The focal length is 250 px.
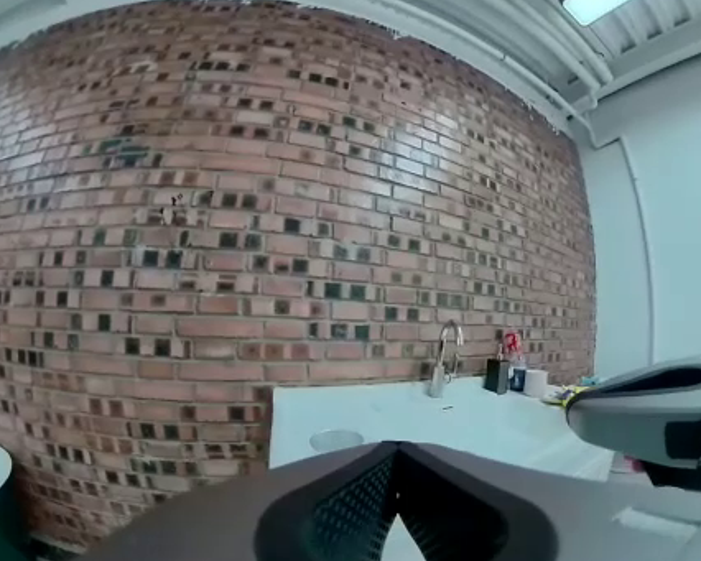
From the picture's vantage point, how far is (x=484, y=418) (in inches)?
22.40

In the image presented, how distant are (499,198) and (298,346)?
1.045m

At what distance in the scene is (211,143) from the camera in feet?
2.370

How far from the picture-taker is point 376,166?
85.0cm

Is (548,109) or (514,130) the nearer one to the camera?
(514,130)

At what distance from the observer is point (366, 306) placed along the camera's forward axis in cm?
76.7

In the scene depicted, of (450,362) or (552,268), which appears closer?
(450,362)

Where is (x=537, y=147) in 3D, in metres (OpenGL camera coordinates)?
(1.079, 0.861, -1.185)

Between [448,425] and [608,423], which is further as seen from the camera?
[448,425]

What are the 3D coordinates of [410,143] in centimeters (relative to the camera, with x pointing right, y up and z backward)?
(21.6, 53.8, -90.6)

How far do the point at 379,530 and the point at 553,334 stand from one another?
1396 millimetres

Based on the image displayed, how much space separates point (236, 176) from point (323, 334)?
1.781 ft

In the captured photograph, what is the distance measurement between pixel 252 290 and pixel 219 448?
18.51 inches

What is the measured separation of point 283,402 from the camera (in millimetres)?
613

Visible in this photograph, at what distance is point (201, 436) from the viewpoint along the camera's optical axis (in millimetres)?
590

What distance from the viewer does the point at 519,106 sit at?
121.5 centimetres

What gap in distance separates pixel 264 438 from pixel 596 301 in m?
2.002

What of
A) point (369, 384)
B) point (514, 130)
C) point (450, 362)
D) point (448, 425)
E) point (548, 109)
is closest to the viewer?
point (448, 425)

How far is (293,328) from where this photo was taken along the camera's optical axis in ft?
2.309

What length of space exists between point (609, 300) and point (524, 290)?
88.8 centimetres

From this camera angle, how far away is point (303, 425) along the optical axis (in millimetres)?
513

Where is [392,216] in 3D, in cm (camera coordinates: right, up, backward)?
(13.8, 22.1, -83.7)

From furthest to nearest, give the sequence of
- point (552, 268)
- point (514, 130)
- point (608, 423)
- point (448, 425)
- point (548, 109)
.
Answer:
1. point (548, 109)
2. point (514, 130)
3. point (552, 268)
4. point (448, 425)
5. point (608, 423)
